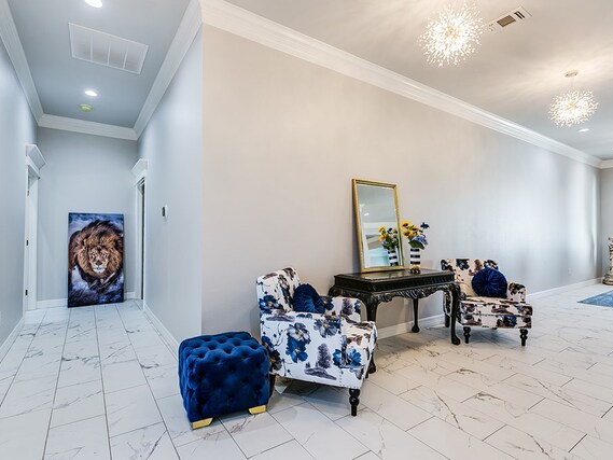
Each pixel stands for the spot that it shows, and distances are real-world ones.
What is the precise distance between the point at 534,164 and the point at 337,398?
6074 mm

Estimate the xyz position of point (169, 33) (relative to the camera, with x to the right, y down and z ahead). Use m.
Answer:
(-1.34, -1.91, 3.12)

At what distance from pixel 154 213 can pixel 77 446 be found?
123 inches

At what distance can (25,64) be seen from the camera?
354cm

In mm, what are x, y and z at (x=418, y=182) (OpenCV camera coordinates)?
(1468, -625, 4370)

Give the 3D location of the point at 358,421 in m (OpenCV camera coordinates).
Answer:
(0.34, 1.26, 2.17)

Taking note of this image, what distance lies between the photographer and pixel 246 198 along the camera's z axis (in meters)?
2.95

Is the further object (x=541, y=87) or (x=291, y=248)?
(x=541, y=87)

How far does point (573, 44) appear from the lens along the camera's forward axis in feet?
11.3

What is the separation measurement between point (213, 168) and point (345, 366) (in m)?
1.89

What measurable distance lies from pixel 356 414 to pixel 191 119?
2.82m

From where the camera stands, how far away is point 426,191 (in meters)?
4.45

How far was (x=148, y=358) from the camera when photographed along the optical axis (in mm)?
3151

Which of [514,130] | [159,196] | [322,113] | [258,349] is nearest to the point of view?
[258,349]

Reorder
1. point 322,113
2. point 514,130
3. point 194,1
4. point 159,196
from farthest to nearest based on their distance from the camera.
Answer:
point 514,130 → point 159,196 → point 322,113 → point 194,1

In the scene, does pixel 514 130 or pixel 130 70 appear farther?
pixel 514 130

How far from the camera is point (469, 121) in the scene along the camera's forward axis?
506 cm

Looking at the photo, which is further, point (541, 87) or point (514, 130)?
point (514, 130)

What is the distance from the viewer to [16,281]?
3.74 m

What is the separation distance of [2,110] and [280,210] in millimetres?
2893

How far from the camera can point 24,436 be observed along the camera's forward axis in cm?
189

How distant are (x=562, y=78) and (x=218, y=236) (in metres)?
4.58

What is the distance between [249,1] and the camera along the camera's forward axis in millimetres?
2746
